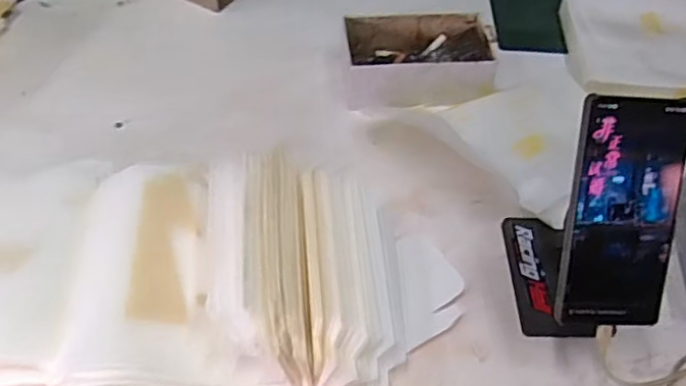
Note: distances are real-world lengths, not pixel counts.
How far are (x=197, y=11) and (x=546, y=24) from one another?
0.466 meters

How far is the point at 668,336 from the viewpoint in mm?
503

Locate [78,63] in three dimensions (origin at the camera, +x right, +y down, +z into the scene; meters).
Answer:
(-0.304, -0.150, 0.718)

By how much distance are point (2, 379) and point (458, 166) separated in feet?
1.402

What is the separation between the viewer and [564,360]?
0.485 meters

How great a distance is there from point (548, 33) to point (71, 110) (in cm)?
59.8

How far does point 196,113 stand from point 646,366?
499mm

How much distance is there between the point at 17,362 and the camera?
17.45 inches

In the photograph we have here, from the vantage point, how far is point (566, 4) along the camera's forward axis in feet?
2.608

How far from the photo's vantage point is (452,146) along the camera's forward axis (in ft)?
2.071

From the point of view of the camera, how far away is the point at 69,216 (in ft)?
1.708

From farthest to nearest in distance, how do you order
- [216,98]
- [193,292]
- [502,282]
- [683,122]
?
[216,98] → [502,282] → [193,292] → [683,122]

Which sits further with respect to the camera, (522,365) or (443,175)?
(443,175)

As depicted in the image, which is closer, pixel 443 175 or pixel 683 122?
pixel 683 122

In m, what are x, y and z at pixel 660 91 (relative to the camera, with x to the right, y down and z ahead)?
(0.370, -0.119, 0.693)

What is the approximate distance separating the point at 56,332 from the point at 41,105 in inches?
12.44

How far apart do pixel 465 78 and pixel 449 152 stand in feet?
0.298

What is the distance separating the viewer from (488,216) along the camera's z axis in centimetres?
58.1

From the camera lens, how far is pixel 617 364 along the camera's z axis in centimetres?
48.0

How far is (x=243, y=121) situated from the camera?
2.155 feet

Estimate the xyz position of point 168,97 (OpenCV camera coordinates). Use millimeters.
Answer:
(-193, -106, 685)

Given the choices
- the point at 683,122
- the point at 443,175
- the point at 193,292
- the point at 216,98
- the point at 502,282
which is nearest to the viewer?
the point at 683,122

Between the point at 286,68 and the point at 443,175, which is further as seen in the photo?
the point at 286,68
